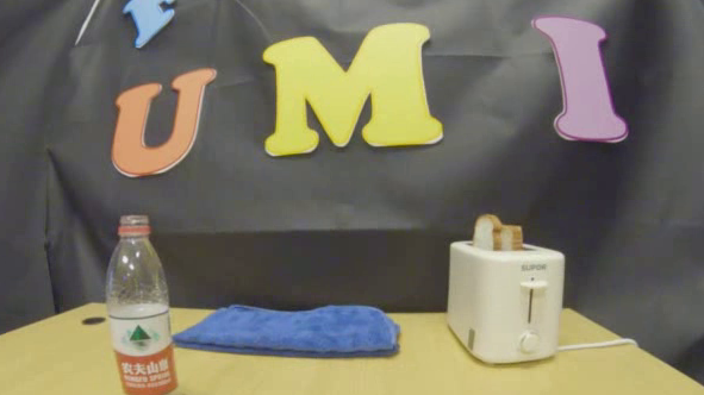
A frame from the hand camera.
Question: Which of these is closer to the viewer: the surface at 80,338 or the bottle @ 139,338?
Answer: The bottle @ 139,338.

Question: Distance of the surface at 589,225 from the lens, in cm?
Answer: 69.8 centimeters.

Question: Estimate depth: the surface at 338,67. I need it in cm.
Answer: 83.1 centimeters.

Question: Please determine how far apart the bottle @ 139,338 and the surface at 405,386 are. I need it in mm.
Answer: 316 millimeters.

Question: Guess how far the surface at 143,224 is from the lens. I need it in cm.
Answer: 33.4 centimeters.

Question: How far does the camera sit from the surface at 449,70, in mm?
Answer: 771 millimeters.

